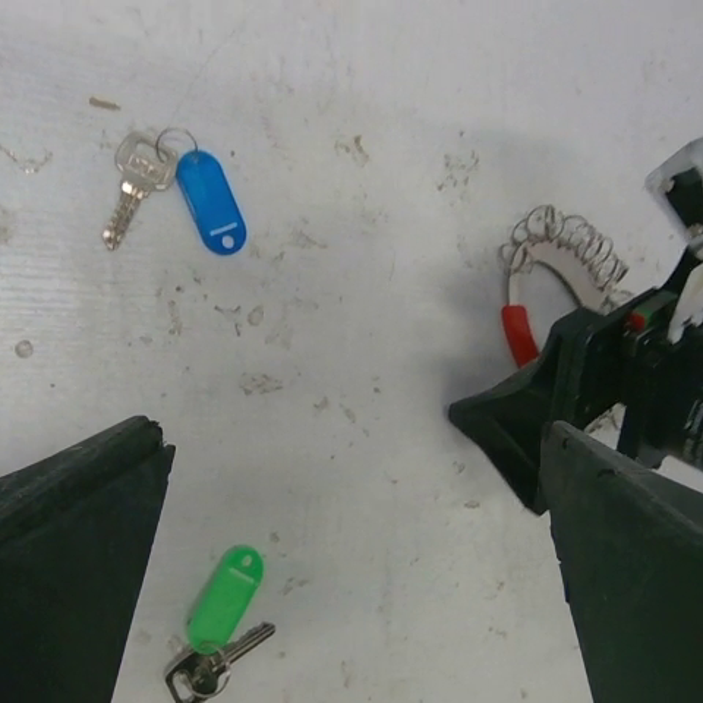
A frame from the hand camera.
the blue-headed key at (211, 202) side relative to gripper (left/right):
left
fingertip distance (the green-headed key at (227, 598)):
0.18 m
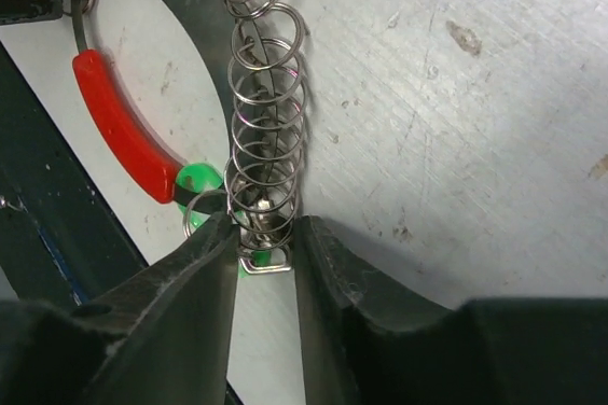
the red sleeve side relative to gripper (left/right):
left
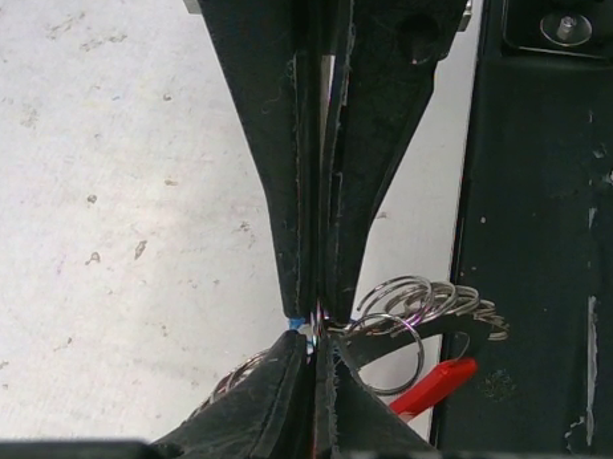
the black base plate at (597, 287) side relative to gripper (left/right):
right
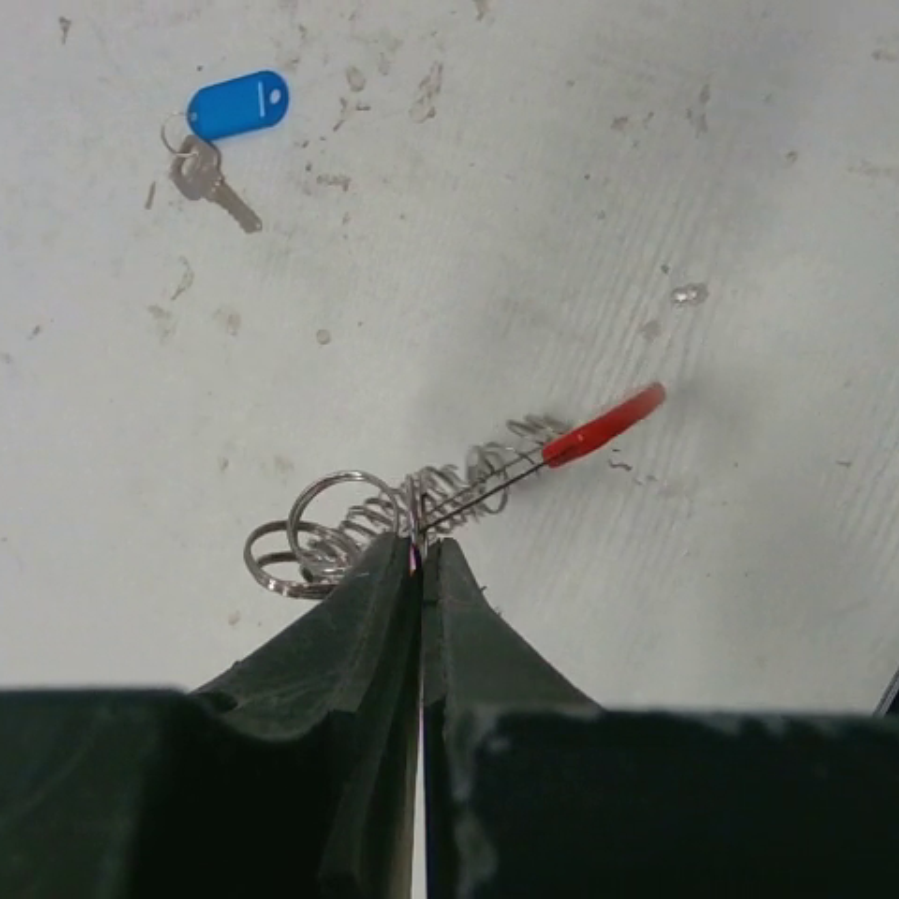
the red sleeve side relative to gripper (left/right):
right
